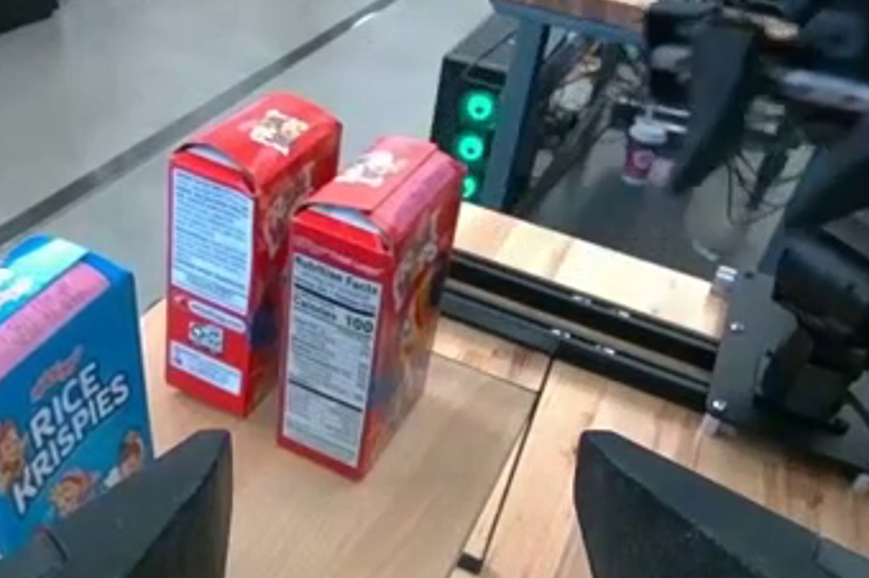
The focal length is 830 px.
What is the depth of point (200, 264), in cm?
33.3
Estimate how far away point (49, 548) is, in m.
0.071
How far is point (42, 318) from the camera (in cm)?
22.9
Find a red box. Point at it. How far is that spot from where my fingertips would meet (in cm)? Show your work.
Where the fingertips would meet: at (417, 471), depth ≈ 11.0 cm
Red box: at (371, 231), depth ≈ 28.4 cm
Forward = object depth - fingertip depth = 28.4 - 11.0 = 17.4 cm
Right of the fingertips ≈ 0.1 cm
Down from the fingertips ≈ -5.2 cm
Total distance = √(forward² + right² + down²) = √(17.4² + 0.1² + (-5.2)²) = 18.2 cm
